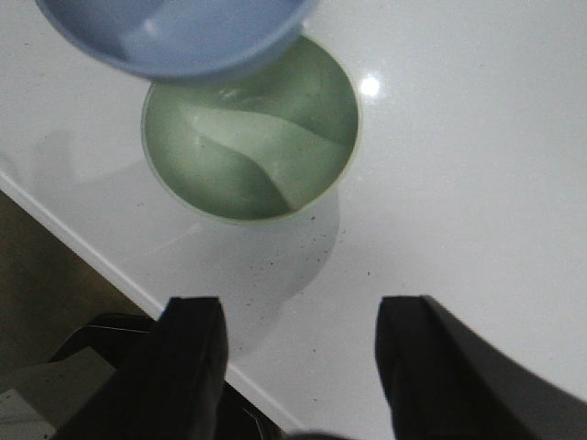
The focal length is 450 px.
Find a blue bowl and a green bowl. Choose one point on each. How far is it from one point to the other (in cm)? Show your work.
Blue bowl: pixel (198, 40), depth ≈ 24.6 cm
Green bowl: pixel (251, 148), depth ≈ 32.1 cm
Gap in the image plane ≈ 5.3 cm
Depth gap = 32.1 − 24.6 = 7.5 cm
Distance = √(gap in the image plane² + depth gap²) = √(5.3² + 7.5²) = 9.2 cm
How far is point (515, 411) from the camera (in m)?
0.069
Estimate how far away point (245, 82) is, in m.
0.318
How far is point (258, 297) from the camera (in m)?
0.310
